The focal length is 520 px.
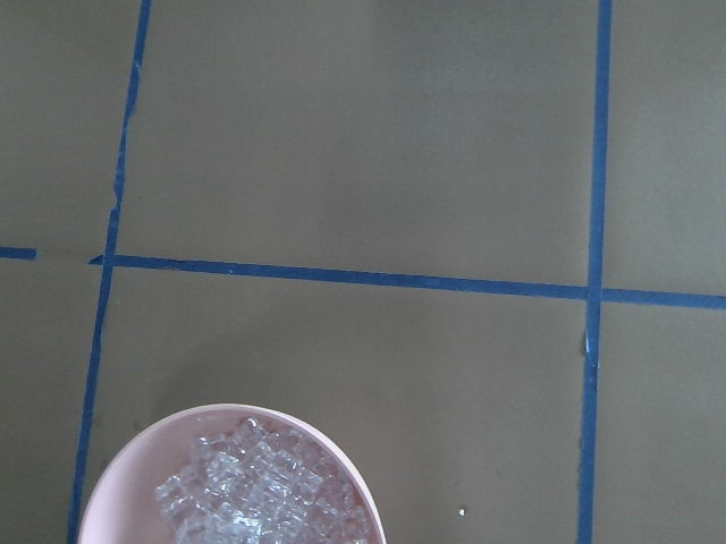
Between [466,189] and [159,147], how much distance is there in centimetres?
27.3

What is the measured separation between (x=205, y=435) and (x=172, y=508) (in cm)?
5.7

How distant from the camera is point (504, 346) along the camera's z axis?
0.406 metres

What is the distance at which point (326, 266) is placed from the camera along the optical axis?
434 mm

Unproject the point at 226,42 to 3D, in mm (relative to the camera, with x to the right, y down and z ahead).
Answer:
(-124, -204, 470)

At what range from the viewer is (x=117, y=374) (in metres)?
0.450

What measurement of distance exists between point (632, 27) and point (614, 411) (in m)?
0.303

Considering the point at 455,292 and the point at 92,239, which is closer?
the point at 455,292

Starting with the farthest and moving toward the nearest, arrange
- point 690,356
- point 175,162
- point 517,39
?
point 175,162
point 517,39
point 690,356

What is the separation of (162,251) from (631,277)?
15.08 inches

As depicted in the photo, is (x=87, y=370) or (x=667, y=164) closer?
(x=667, y=164)

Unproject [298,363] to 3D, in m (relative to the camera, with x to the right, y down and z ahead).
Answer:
(-0.053, 0.076, 0.428)

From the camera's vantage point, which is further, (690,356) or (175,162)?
(175,162)

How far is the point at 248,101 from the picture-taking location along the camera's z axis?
460 millimetres

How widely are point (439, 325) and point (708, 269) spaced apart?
0.204 m

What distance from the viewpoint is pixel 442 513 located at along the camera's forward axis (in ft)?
1.307

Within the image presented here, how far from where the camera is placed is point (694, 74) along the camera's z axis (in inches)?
16.05

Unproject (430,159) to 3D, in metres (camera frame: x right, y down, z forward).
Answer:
(0.054, -0.091, 0.431)

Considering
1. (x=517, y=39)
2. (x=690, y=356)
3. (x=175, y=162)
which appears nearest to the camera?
(x=690, y=356)

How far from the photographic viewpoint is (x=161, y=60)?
478 mm

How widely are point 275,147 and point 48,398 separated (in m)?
0.295

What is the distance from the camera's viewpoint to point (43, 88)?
49.3 cm

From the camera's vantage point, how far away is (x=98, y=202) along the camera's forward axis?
471 millimetres
